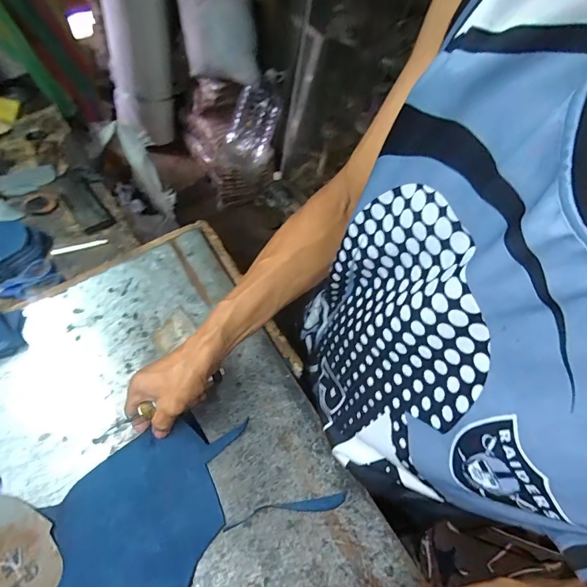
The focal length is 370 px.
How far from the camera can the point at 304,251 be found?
15.77 inches

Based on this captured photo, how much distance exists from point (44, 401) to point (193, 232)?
32.0 centimetres

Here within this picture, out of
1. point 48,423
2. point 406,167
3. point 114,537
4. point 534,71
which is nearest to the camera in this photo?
point 534,71

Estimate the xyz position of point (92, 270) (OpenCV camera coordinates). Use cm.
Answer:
(-31.9, -3.5, 58.8)

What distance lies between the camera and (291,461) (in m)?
0.445

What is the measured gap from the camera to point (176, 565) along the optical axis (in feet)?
1.251

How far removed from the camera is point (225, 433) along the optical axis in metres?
0.461

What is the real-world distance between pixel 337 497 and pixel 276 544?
0.276ft

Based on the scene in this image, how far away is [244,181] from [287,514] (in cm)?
161.3

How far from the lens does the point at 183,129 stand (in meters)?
2.115

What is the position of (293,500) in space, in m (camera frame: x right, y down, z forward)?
(0.000, 0.241, 0.424)

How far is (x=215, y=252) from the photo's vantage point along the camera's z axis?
1.953ft

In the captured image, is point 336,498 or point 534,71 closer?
point 534,71

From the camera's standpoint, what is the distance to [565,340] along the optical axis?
18.1 centimetres

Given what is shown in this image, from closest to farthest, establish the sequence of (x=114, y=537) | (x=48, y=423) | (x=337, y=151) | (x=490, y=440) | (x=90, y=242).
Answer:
(x=490, y=440) → (x=114, y=537) → (x=48, y=423) → (x=90, y=242) → (x=337, y=151)

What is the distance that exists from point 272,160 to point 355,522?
168.4 cm

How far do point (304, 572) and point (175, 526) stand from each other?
0.149 meters

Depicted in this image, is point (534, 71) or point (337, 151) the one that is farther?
point (337, 151)

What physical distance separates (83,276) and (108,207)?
175 millimetres

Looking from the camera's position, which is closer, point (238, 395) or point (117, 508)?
point (117, 508)

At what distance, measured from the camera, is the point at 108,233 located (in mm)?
652

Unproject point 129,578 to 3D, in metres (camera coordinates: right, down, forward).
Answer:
(-0.168, 0.292, 0.369)

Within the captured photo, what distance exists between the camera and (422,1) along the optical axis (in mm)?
1235
